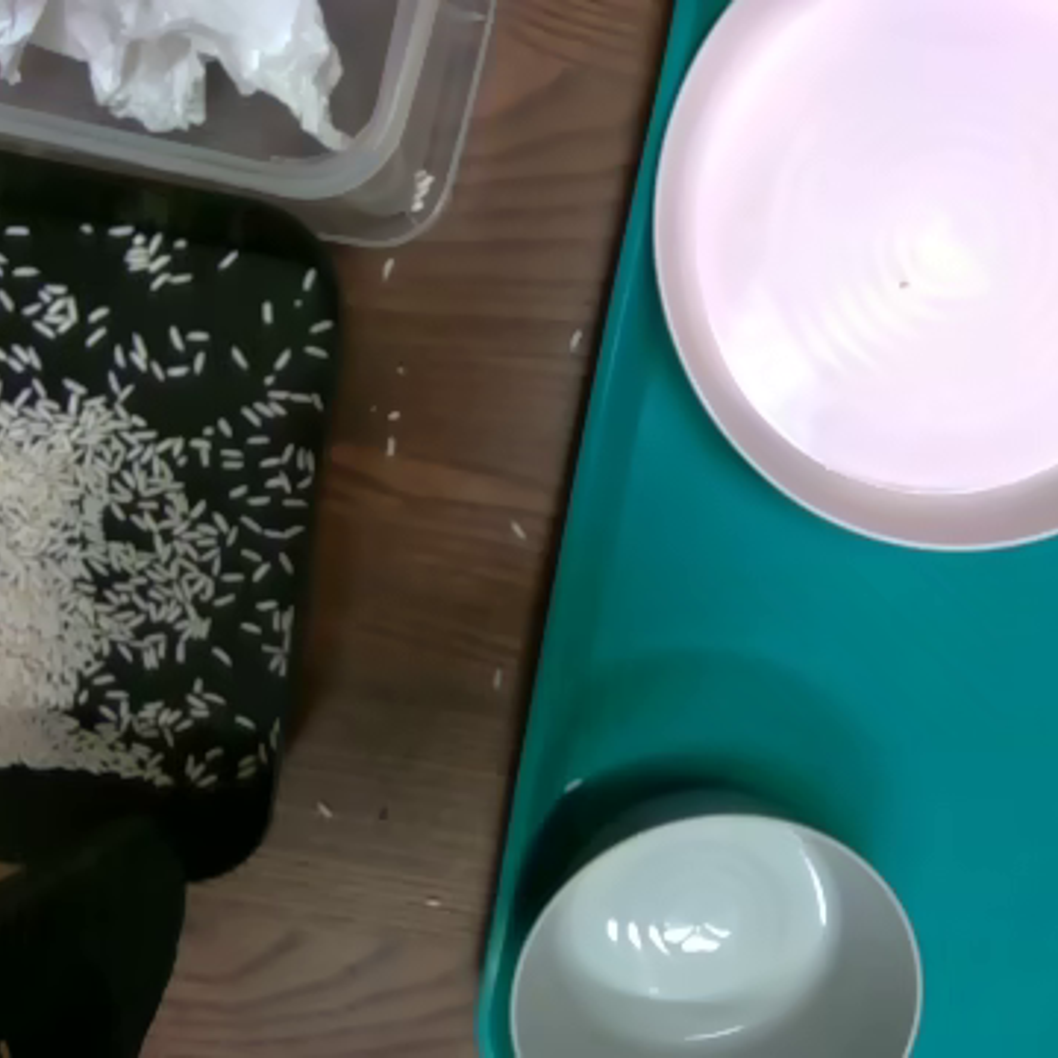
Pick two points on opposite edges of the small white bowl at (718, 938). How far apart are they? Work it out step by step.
Physical span ≈ 11.6 cm
Edge pixels: (530, 936), (912, 936)
Apparent span = 912 - 530 = 382 px
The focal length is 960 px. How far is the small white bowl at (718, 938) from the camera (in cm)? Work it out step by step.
Distance from the camera = focal length · physical span / apparent span = 960 · 11.6 / 382 = 29.2 cm
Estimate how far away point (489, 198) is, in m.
0.28
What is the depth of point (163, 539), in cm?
28.6
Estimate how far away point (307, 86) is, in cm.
24.2
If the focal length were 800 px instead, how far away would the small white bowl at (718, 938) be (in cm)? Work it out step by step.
Distance from the camera = focal length · physical span / apparent span = 800 · 11.6 / 382 = 24.3 cm
